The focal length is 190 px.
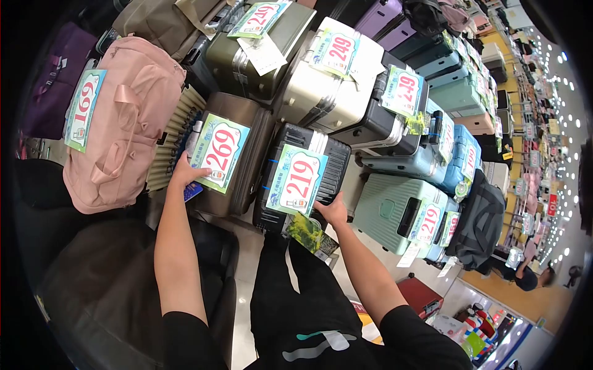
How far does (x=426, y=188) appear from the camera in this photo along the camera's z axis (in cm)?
74.4

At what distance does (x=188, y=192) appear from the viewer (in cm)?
47.7

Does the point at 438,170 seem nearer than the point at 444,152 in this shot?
No

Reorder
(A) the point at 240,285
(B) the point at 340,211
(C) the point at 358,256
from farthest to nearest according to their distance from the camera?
(A) the point at 240,285 → (B) the point at 340,211 → (C) the point at 358,256

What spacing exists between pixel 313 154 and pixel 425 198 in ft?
1.883

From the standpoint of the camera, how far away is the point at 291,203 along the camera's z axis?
58.7 centimetres

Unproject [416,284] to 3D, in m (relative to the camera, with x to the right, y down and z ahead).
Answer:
(1.011, 0.883, 1.313)

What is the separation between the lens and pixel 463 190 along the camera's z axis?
2.412 ft

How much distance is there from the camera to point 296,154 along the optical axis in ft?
1.872

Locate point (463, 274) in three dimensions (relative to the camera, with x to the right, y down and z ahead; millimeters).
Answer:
(2207, 1221, 1702)

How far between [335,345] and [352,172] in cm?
112.5

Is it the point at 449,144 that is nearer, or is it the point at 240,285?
the point at 449,144

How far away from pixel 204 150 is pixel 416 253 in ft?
3.241

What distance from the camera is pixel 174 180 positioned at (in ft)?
1.295

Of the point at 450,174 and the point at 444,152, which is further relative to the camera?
the point at 450,174

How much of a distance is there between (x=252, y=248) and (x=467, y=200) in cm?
137.6

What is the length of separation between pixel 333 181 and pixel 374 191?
56.4cm

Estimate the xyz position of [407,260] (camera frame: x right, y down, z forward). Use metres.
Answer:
(0.496, 0.358, 0.764)

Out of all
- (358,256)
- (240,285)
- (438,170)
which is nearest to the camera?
(358,256)

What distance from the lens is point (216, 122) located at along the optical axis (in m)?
0.495

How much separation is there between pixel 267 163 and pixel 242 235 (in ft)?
2.241

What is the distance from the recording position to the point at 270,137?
645mm

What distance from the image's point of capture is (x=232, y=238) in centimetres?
109.2
